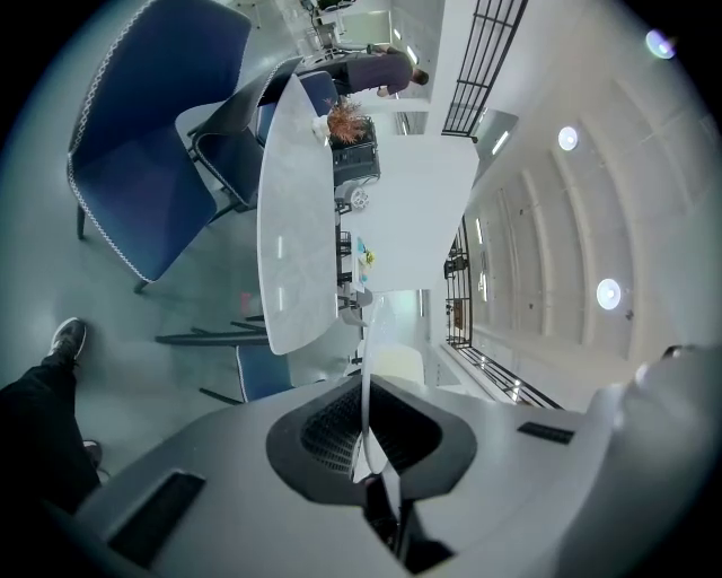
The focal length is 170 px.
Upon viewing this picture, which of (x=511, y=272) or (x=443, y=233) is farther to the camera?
(x=511, y=272)

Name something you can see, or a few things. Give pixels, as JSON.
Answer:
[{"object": "plate", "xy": [367, 373]}]

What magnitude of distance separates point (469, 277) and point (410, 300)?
2100mm

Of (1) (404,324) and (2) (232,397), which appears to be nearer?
(2) (232,397)

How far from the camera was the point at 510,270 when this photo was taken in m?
5.188

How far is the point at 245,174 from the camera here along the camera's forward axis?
0.596 metres

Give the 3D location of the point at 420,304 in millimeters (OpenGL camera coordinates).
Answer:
(1981, -455, -5742)

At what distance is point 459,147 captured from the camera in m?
3.156

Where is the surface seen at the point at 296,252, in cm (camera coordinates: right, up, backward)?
(-22.6, 13.1, -54.4)

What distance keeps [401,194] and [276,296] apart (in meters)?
3.755

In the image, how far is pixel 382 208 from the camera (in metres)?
3.400

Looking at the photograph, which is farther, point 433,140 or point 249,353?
point 433,140

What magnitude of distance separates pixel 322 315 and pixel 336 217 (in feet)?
5.650

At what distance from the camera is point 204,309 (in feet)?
2.498

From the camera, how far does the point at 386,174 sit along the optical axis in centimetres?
334.3

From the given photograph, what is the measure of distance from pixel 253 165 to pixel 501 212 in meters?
7.878

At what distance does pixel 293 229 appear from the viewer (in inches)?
20.73

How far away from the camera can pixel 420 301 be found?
573.9 cm
